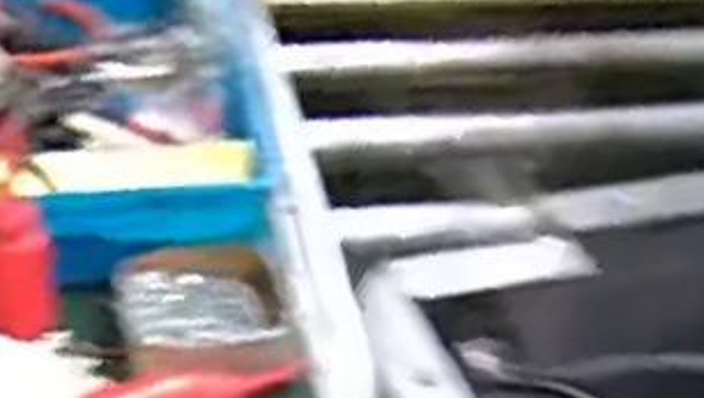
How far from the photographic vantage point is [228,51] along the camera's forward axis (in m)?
1.170

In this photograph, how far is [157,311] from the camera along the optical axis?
0.973 m

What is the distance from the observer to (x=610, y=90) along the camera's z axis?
1526 mm

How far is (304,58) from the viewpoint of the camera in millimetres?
1379

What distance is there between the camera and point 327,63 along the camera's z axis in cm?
140.7

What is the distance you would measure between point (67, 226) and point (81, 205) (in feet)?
0.060

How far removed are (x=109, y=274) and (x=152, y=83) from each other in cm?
23.5

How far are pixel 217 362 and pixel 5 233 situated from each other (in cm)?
16.5

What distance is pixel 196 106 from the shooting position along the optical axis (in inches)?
45.13

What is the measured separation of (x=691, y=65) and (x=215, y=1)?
0.572 m

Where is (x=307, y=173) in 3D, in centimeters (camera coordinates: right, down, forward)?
(-3.8, -2.1, 118.9)

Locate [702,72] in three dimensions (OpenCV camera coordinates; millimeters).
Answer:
(371, -133, 1528)

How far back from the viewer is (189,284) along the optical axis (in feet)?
3.230

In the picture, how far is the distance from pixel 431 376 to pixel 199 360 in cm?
42.3

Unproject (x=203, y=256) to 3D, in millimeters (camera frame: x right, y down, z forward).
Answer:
(-104, 40, 988)

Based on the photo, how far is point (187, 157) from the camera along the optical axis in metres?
1.093

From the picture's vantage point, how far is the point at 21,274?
0.939 metres

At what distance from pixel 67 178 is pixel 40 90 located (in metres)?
0.115
